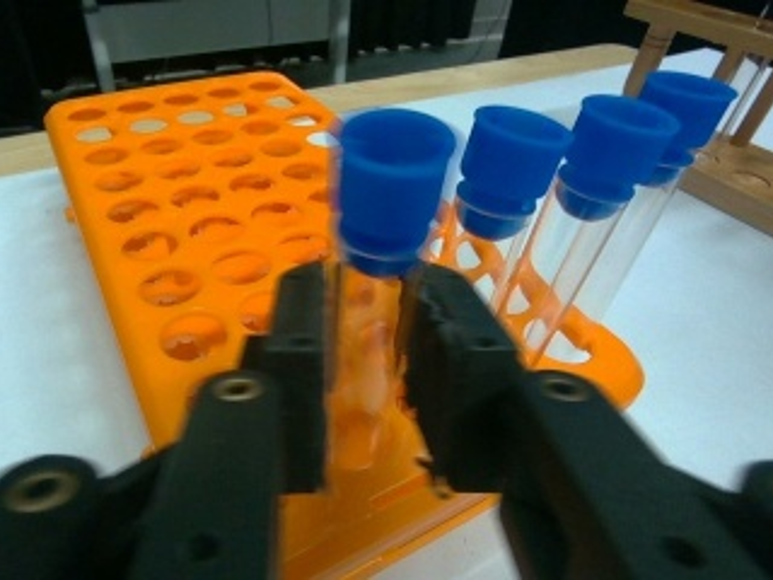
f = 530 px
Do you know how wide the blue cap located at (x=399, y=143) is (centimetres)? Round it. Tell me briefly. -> About 1 cm, judging by the image.
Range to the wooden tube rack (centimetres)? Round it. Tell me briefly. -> The camera is 29 cm from the wooden tube rack.
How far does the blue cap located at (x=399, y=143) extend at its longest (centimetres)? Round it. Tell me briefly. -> I'd put the blue cap located at (x=399, y=143) at 2 cm.
